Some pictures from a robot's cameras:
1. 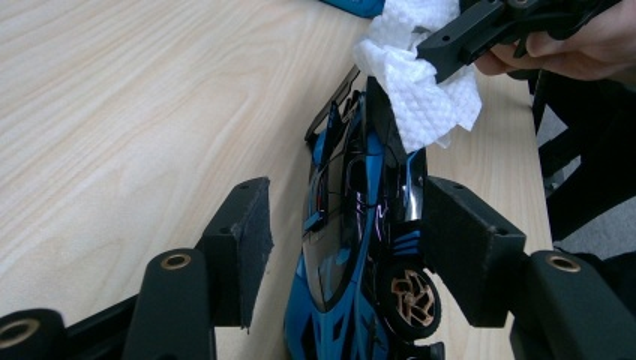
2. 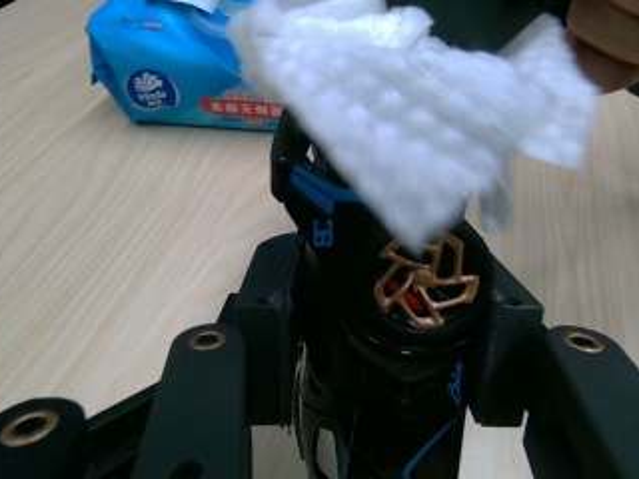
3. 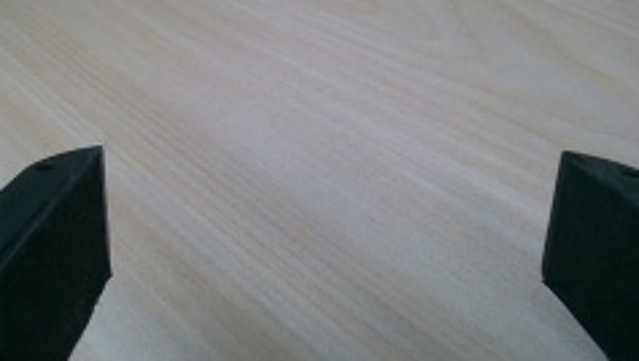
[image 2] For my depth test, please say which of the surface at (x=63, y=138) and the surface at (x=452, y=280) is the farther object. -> The surface at (x=63, y=138) is more distant.
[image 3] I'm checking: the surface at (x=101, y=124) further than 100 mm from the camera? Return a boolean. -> true
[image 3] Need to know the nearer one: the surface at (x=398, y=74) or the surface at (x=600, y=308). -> The surface at (x=600, y=308) is closest.
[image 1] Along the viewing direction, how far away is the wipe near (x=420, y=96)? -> I'd say 119 mm.
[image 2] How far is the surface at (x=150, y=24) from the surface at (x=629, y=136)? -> roughly 333 mm
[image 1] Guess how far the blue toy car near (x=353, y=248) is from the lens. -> The depth is 105 mm.
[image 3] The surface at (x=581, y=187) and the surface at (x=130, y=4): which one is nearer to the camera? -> The nearer one is the surface at (x=581, y=187).
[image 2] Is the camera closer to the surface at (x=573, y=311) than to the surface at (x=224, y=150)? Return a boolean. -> true
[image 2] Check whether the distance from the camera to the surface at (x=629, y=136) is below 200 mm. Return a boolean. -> false
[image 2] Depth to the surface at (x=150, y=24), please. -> Somewhere near 273 mm.
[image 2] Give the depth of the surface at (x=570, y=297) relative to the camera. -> About 214 mm from the camera.
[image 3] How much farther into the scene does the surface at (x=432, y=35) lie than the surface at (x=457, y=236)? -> It's 36 mm farther away.
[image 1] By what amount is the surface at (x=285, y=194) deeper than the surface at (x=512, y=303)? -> I'd say 114 mm.
